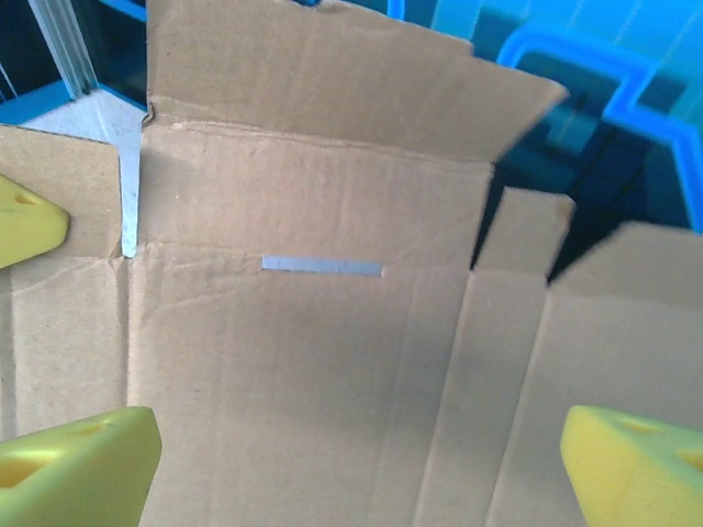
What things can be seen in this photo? Flattened cardboard, yellow gripper fingers, blue plastic items
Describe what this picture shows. An unfolded brown cardboard box with a narrow slot lies in front of yellow gripper fingers, with bright blue plastic objects behind it.
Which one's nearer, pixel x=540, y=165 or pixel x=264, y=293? pixel x=264, y=293
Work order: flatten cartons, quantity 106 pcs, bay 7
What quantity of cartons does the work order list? 106 pcs
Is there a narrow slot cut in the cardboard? Yes
